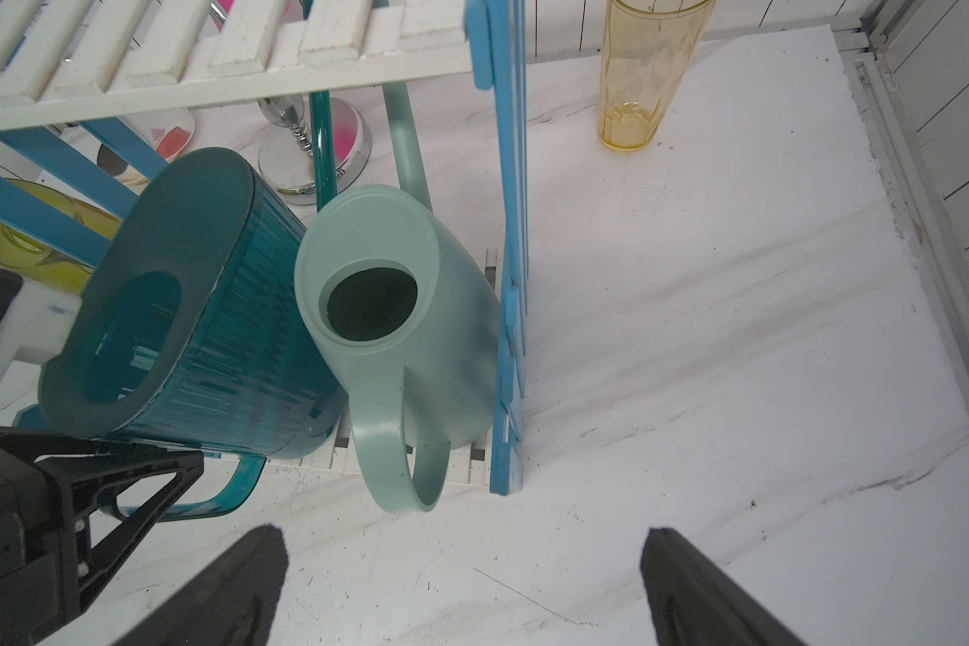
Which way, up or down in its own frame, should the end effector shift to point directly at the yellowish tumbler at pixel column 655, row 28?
up
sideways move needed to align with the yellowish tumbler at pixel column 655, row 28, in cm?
14.4 centimeters to the right
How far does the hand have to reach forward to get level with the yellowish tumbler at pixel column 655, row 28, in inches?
~11.7 inches
